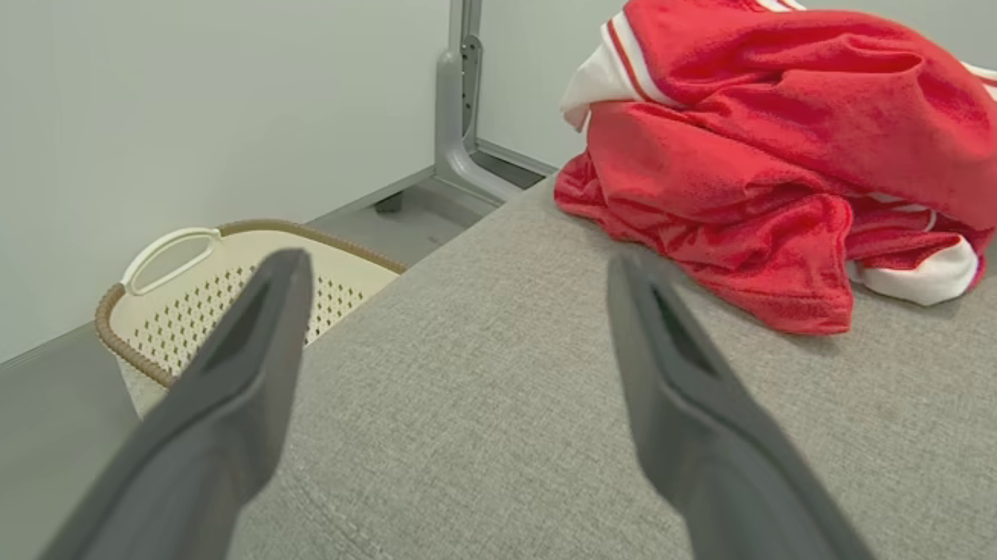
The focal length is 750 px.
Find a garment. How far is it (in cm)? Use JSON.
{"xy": [813, 157], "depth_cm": 31.3}
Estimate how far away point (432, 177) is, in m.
1.072
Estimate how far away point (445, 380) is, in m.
0.309
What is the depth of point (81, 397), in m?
0.773
